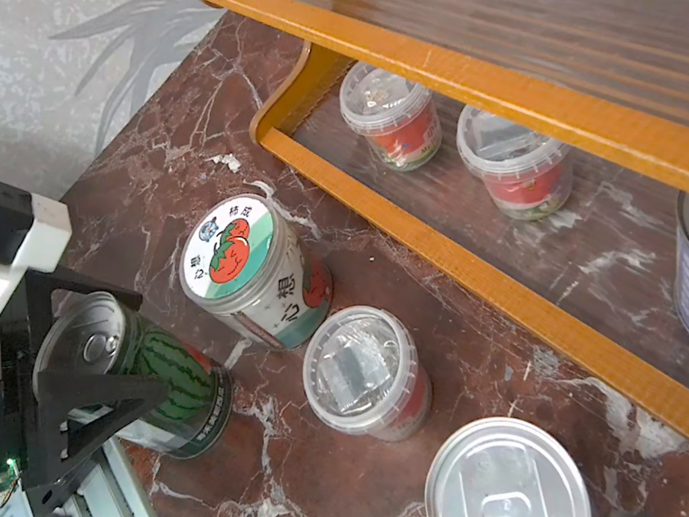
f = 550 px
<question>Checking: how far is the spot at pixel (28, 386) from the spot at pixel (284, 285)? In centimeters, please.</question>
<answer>16.2</answer>
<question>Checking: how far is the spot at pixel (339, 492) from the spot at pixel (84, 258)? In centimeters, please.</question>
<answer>40.2</answer>
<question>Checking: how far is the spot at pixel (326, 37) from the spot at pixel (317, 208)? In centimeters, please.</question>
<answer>18.5</answer>
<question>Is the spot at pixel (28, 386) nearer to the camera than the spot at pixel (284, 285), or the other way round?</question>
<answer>spot at pixel (28, 386)</answer>
